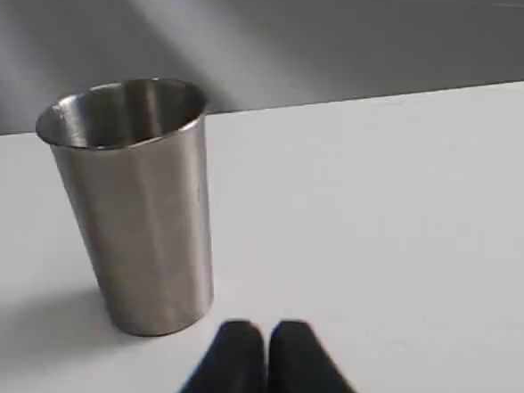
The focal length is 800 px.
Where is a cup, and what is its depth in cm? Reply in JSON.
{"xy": [136, 202], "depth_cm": 40.0}
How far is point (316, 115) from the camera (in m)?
0.712
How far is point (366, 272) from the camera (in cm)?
48.4
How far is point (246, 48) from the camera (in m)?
1.002
